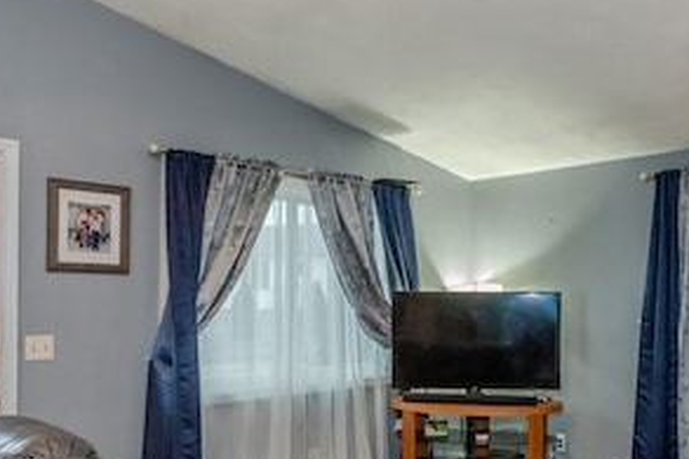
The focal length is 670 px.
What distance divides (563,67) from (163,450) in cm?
268

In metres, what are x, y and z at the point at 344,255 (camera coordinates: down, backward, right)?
(0.17, -4.22, 0.03)

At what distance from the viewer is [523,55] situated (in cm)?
308

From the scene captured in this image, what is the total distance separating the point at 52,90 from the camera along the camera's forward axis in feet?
11.5

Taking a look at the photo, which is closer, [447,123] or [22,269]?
[22,269]

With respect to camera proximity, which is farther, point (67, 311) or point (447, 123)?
point (447, 123)

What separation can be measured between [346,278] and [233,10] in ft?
5.34

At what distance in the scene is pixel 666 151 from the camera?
3.78 meters

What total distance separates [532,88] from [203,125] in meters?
1.76

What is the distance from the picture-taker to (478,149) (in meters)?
4.40

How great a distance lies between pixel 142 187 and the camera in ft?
12.2

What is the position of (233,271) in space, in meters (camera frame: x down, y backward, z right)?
(0.24, -3.82, -0.55)

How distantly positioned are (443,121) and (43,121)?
2.00 metres

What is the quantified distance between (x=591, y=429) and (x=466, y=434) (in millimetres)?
831

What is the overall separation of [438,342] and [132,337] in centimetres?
171

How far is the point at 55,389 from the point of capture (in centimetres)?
338

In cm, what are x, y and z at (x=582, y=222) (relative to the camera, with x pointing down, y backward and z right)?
(-5, -425, 158)

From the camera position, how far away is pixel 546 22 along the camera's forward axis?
278cm

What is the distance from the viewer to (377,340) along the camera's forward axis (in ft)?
14.2

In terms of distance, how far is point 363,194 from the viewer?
432cm
